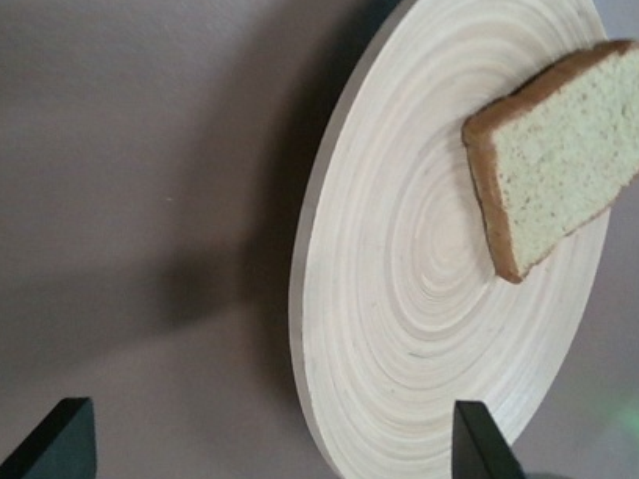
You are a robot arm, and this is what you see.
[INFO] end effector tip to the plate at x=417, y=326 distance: 191 mm
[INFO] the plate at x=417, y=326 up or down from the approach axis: down
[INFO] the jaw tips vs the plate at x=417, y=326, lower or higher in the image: lower
